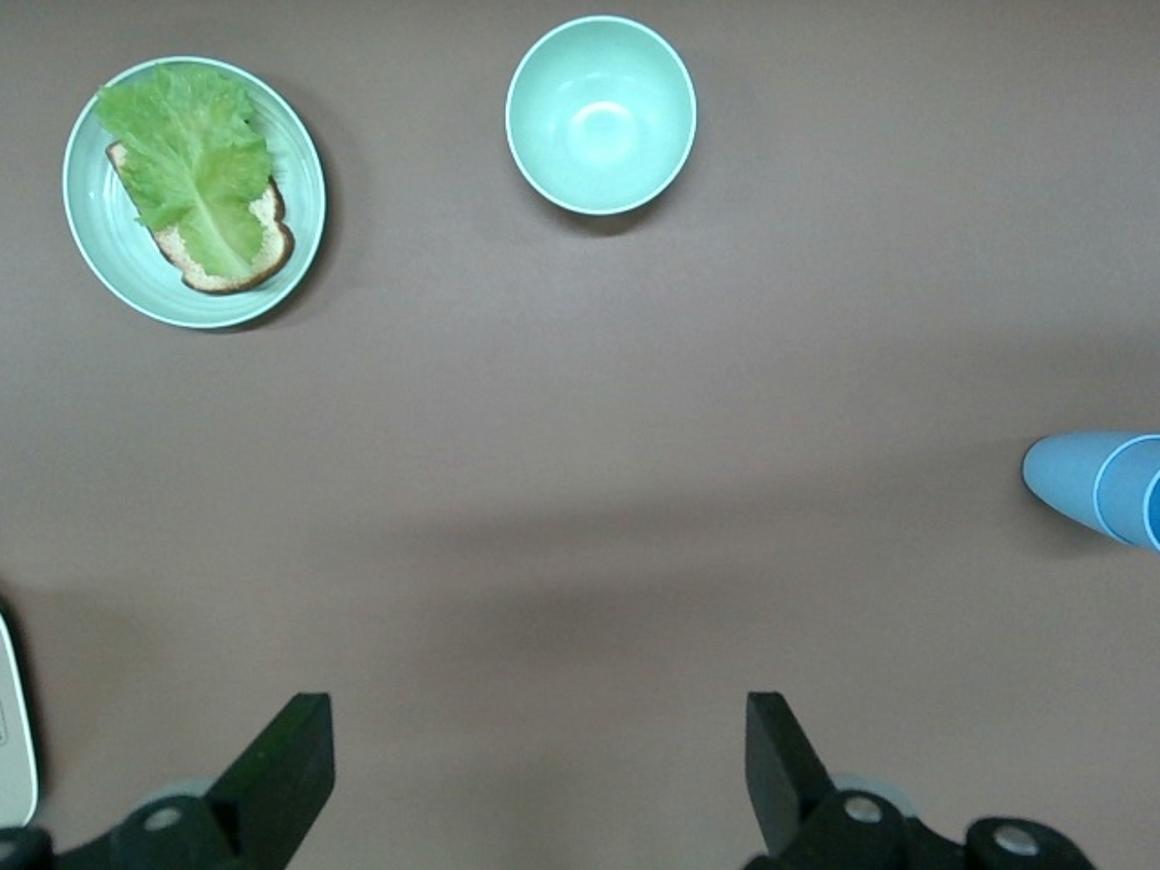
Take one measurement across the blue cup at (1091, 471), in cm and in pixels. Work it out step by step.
Real size ≈ 7.4 cm
Endpoints: (1091, 432), (1091, 528)
Apparent size = 528 - 432 = 96 px
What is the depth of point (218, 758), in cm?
62.3
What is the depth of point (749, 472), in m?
0.585
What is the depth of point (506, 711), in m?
0.614
